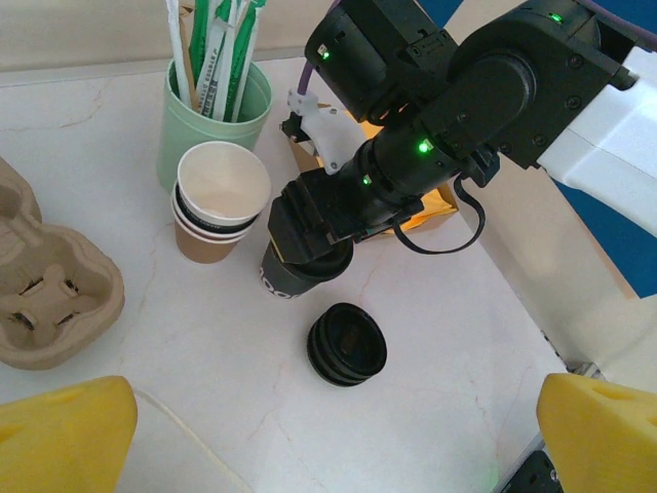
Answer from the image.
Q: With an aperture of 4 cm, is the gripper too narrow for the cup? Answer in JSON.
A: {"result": true}
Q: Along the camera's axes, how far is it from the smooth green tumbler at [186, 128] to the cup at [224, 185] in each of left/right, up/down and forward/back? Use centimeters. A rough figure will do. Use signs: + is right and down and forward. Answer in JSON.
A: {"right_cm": 4, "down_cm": 6, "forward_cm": -1}
